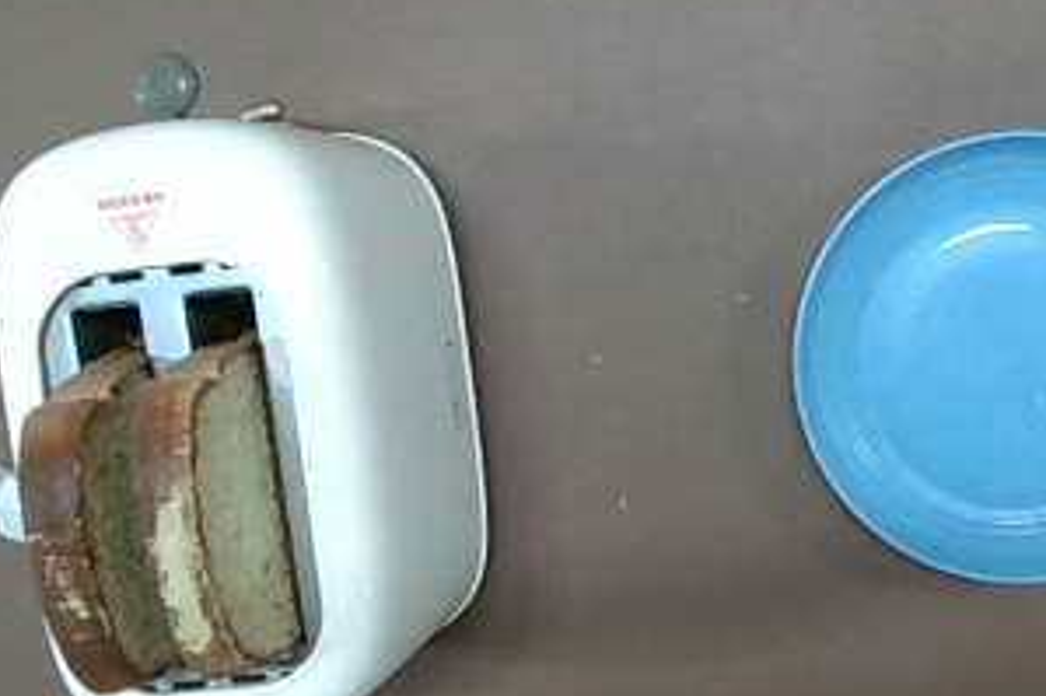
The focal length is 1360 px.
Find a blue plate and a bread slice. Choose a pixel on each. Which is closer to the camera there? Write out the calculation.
Blue plate: pixel (1019, 348), depth ≈ 61.0 cm
Bread slice: pixel (78, 505), depth ≈ 41.8 cm
Depths: 41.8 < 61.0
Answer: bread slice
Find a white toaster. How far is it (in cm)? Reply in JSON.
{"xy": [180, 232], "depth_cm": 46.6}
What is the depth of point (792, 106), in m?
0.61
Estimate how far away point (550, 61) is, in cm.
61.5
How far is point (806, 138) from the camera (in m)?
0.61
